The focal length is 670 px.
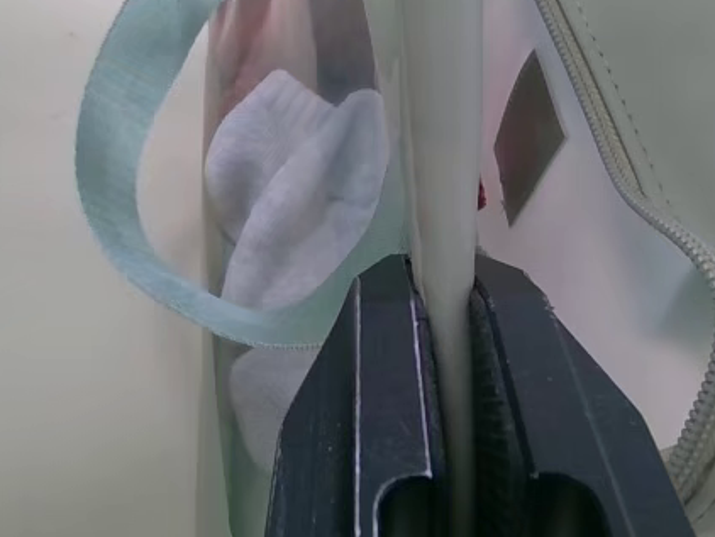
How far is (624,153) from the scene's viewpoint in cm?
10.2

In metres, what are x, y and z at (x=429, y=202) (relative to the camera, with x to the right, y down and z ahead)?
(0.009, -0.008, 0.079)

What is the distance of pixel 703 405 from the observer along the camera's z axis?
0.076 m

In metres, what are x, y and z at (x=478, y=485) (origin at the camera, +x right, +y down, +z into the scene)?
(0.013, 0.022, 0.070)

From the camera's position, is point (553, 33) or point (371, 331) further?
point (553, 33)

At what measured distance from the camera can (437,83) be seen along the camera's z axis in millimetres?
82

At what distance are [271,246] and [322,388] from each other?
0.466 feet

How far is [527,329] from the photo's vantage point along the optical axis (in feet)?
0.227

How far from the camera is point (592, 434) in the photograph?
61 mm

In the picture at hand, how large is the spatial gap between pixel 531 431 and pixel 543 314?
15 millimetres

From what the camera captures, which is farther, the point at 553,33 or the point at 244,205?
the point at 244,205

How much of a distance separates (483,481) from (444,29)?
54 mm

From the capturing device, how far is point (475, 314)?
0.074 metres

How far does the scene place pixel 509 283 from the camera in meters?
0.076

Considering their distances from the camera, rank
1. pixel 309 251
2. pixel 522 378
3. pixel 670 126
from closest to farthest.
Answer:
pixel 522 378 < pixel 670 126 < pixel 309 251

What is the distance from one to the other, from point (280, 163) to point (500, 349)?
0.495 ft

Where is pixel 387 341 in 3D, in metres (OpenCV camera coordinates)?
(0.003, 0.007, 0.069)

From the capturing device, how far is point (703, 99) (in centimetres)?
10.7

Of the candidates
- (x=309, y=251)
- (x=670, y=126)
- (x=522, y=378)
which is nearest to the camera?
(x=522, y=378)

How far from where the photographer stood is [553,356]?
0.218 feet

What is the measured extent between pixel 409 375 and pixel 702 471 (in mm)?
38
